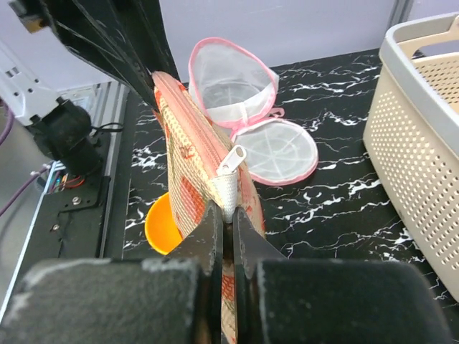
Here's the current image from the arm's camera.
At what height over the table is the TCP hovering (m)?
The tips are 0.267 m up.
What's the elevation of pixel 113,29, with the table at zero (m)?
Its height is 0.331 m.
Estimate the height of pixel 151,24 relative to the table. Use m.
It's 0.327 m up.
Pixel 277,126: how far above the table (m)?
It's 0.018 m up.
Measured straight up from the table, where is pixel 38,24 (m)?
It's 0.330 m up.
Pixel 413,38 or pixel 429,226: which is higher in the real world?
It's pixel 413,38.
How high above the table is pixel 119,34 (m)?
It's 0.328 m up.
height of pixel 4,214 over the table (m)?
Its height is 0.000 m.
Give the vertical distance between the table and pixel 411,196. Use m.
It's 0.065 m up.
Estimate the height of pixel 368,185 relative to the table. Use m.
It's 0.000 m up.
